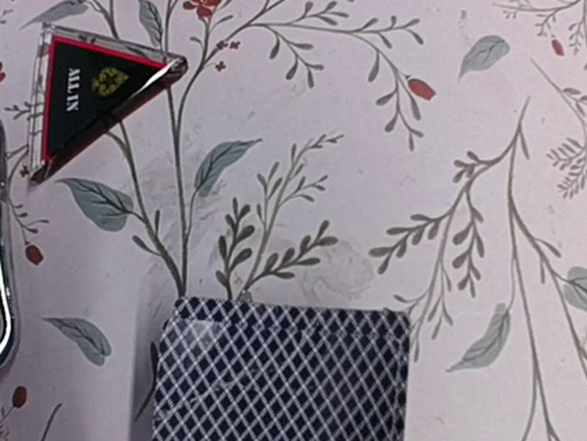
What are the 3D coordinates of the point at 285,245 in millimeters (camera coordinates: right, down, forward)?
(-3, 8, 145)

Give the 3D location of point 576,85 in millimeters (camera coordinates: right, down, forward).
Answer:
(115, -57, 162)

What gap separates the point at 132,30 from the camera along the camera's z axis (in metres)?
0.168

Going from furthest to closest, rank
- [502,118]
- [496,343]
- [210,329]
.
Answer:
[502,118] → [496,343] → [210,329]

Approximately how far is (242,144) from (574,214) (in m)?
0.120

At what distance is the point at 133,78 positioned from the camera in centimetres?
15.6

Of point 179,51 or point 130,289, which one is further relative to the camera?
point 179,51

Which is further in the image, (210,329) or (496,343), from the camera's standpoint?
(496,343)

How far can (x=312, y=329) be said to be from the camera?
0.113 m

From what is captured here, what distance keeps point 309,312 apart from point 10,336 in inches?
3.85

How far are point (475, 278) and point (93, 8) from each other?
181mm

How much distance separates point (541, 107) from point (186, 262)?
0.462 ft

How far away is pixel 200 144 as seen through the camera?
0.506 ft

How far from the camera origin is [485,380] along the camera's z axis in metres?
0.134

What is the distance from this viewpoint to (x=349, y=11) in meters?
0.169

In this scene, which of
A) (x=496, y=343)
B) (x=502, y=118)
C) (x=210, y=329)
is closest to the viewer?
(x=210, y=329)

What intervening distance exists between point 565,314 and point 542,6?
0.132 meters

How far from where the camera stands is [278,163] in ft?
0.499

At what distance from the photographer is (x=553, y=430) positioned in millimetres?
128

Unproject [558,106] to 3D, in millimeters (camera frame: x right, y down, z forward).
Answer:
(103, -46, 159)

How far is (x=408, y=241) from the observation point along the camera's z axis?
0.477 feet

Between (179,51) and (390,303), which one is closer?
(390,303)
